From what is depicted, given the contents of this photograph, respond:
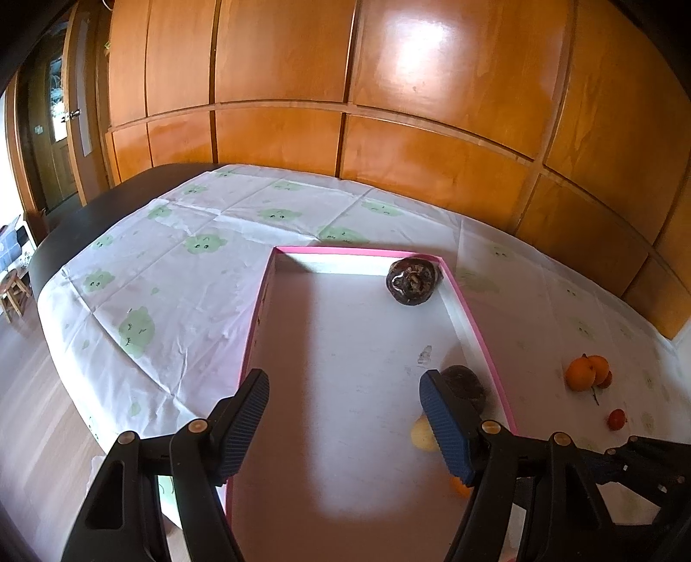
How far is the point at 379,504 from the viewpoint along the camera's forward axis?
0.433 feet

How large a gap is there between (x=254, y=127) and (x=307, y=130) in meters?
0.147

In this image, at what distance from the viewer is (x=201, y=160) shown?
0.617 metres

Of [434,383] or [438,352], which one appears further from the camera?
[438,352]

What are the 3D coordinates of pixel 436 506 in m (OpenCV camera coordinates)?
(0.062, 0.137, 0.130)

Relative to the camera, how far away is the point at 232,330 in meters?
0.221

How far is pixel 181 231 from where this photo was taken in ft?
1.085

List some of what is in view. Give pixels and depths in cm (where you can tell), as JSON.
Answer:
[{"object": "wooden panelled wall", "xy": [388, 107], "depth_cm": 39.4}, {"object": "pink-rimmed white tray", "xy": [374, 346], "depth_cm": 22.3}, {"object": "small stool", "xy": [10, 294]}, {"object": "stem", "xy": [595, 396]}]

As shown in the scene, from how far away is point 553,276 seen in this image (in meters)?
0.364

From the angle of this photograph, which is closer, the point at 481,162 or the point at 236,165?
the point at 481,162

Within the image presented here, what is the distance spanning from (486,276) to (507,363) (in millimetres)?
141

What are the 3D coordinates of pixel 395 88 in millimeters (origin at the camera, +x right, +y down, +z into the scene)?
(96, -387, 362)

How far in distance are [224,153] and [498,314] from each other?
0.718 m

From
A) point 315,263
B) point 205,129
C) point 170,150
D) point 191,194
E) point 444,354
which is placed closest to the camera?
point 444,354

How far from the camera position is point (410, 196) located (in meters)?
0.497

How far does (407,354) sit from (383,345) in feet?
0.075

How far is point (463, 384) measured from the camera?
173mm

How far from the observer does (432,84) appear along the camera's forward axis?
0.331 meters
